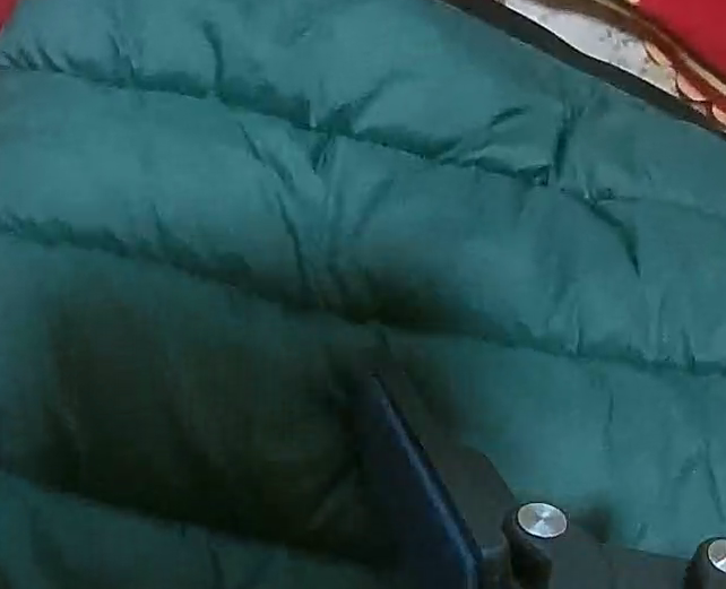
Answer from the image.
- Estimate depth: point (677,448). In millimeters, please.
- 126 millimeters
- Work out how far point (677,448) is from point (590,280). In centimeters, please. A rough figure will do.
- 4 centimeters
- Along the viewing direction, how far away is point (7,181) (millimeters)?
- 120 millimeters
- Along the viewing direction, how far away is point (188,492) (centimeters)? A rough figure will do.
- 11 centimeters
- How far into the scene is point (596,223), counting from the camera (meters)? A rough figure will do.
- 0.15 meters
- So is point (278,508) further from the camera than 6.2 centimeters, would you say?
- Yes
